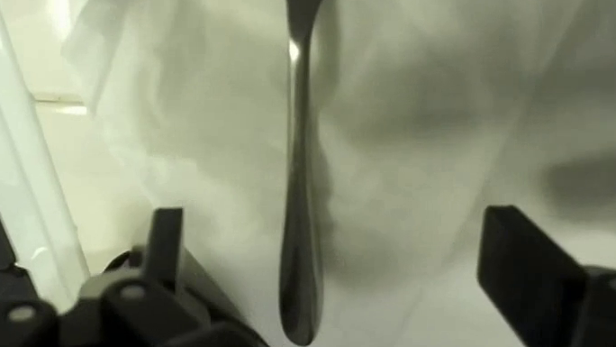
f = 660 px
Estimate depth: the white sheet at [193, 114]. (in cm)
~20.2 cm.
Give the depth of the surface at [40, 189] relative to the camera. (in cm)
~25.1 cm.
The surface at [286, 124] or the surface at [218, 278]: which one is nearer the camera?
The surface at [286, 124].
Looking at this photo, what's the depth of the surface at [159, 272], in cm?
~12.7 cm.
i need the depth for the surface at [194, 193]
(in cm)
~21.8 cm.
